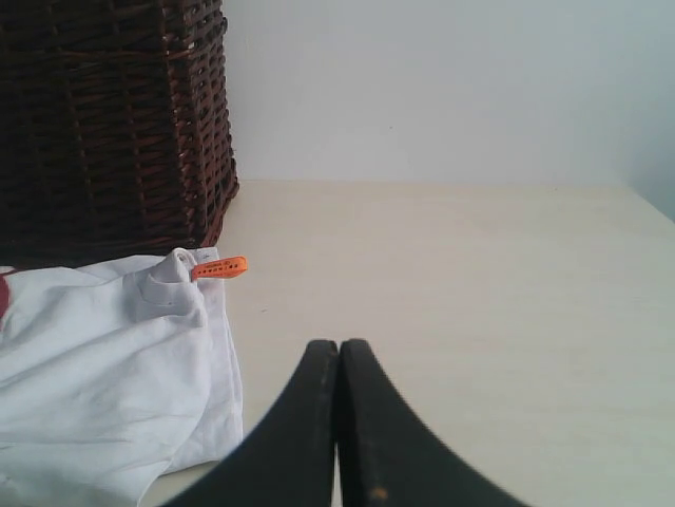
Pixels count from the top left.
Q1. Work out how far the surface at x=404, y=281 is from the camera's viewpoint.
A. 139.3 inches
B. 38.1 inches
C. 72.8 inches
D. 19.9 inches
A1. D

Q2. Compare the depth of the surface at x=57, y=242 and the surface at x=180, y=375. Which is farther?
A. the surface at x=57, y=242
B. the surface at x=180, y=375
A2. A

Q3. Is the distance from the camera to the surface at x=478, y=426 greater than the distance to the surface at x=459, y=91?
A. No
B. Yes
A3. A

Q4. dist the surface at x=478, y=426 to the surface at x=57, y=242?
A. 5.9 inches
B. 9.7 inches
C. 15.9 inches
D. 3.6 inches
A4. C

